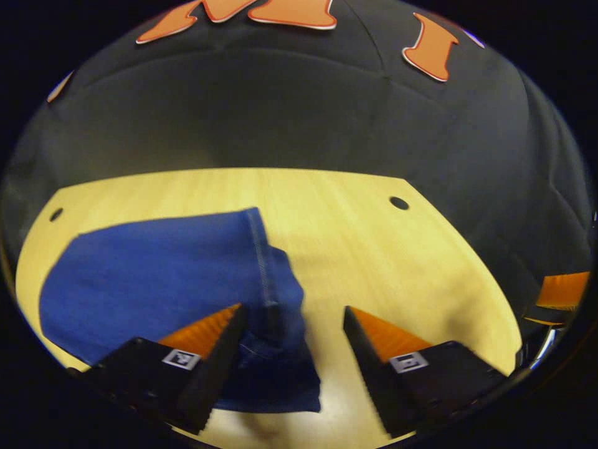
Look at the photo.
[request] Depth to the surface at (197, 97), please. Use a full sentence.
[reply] The surface at (197, 97) lies at roughly 309 mm from the camera.
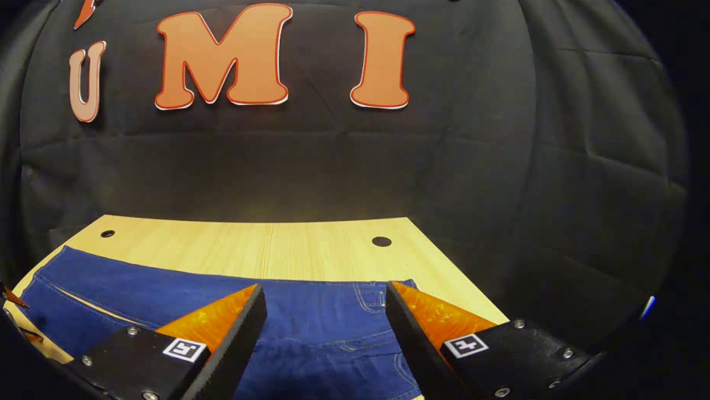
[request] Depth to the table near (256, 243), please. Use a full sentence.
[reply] The table near (256, 243) lies at roughly 551 mm from the camera.
